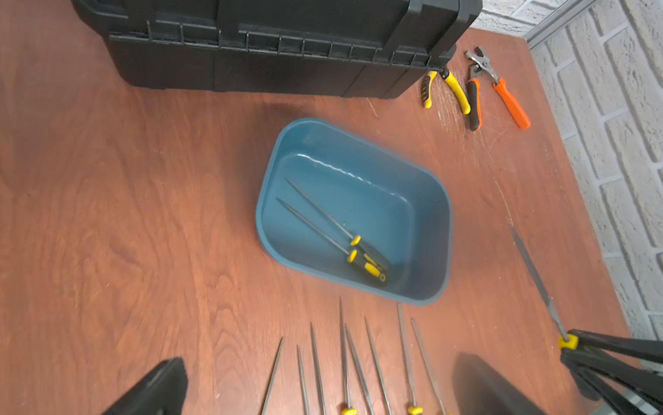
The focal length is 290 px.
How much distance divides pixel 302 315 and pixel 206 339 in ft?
0.347

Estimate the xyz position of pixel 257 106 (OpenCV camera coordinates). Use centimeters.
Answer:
(-10.0, -12.7, 38.4)

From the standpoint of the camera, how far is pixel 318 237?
37.5cm

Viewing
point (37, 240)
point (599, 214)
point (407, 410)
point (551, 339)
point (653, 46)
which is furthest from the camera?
point (599, 214)

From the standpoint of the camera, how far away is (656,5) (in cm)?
55.1

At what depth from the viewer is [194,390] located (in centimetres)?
29.0

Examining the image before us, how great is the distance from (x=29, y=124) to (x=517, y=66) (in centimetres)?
84.7

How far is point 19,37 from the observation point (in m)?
0.294

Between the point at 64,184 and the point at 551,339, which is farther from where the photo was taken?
the point at 551,339

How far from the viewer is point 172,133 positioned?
13.15 inches

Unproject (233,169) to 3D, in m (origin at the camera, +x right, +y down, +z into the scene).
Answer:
(-0.121, -0.044, 0.353)

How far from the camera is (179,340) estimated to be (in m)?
0.294

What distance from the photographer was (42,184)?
276 millimetres

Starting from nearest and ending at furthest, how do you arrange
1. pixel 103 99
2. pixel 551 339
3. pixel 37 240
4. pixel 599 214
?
pixel 37 240 < pixel 103 99 < pixel 551 339 < pixel 599 214

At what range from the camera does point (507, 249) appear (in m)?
0.510

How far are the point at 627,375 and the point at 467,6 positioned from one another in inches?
13.70

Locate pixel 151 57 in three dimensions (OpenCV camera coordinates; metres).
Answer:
(-0.179, -0.140, 0.280)

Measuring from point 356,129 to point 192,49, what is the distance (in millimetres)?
238

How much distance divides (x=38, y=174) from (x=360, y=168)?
35.1 centimetres

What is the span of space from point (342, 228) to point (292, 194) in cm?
7.8

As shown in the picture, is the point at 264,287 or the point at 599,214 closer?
the point at 264,287

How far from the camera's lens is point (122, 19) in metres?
0.231
